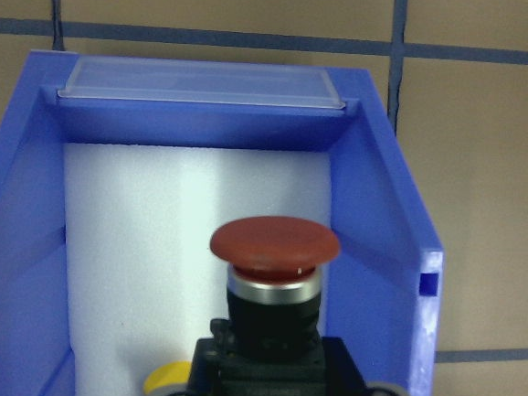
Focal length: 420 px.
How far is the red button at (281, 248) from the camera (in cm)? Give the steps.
Real span ≈ 4.3 cm
Endpoints: (211, 248), (340, 248)
Span in the image = 340 - 211 = 129 px
Depth = focal length × real span / span in the image = 420 × 4.3 / 129 = 14.0 cm
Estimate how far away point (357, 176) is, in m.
0.248
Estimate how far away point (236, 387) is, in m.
0.129
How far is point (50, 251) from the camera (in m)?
0.243
